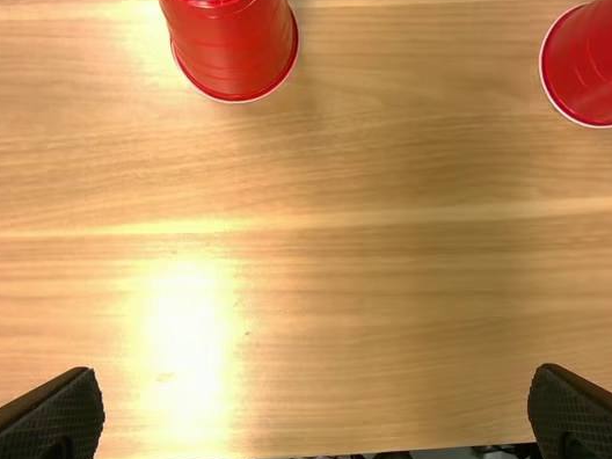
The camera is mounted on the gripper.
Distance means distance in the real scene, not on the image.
distance from the point at x=447, y=233 to the point at x=314, y=450 is roughly 19.4 cm
The segment joining the point at x=230, y=310 and the point at x=610, y=358 has a length of 29.9 cm.
The range from the camera to the point at x=278, y=296 is 34.1 cm.
From the point at x=276, y=294 to the point at x=278, y=296 it is 0.2 cm.
In camera coordinates, the point at x=314, y=7 has a depth of 34.6 cm.
Relative to the camera, the point at x=610, y=358 sits at a depth of 34.8 cm.
